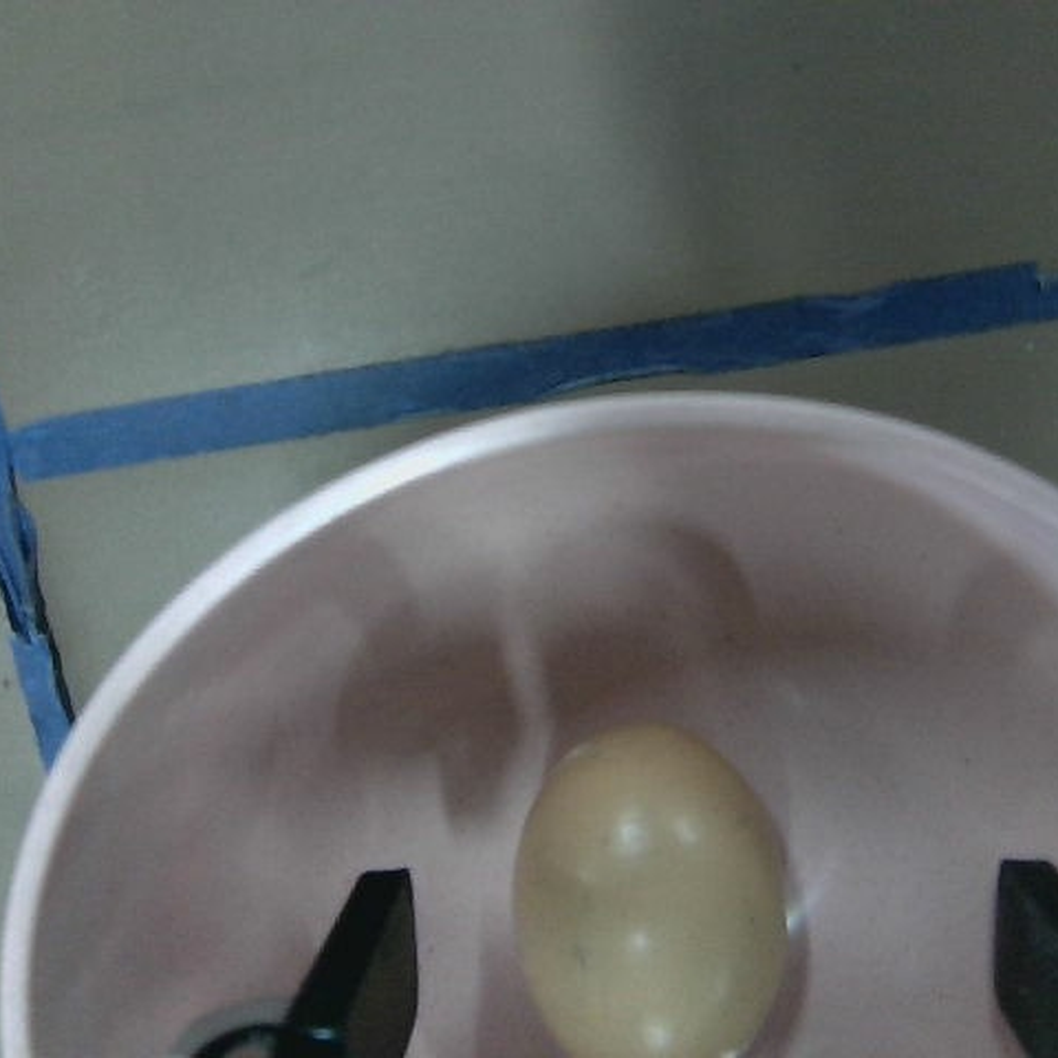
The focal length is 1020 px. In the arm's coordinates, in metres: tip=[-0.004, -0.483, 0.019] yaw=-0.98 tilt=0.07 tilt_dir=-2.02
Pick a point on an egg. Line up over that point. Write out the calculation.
Egg: at (649, 860)
Where the gripper would land: (698, 899)
Error right in the picture ~ -0.008 m
Error up in the picture ~ 0.013 m
Picture right, in the arm's axes = (cos(yaw), sin(yaw)) = (cos(-0.98), sin(-0.98)) = (0.557, -0.830)
Picture up, in the arm's axes = (-sin(yaw), cos(yaw)) = (0.830, 0.557)
Move = error right * picture right + error up * picture up = -0.008 * (0.557, -0.830) + 0.013 * (0.830, 0.557) = (0.006, 0.014) m
Target = tip + move = (-0.004, -0.483) + (0.006, 0.014) = (0.002, -0.469) m
Distance to move = sqrt(0.006**2 + 0.014**2) = 0.015 m
Lined up before moving (within 0.02 m)? 0.015 < 0.02, so yes
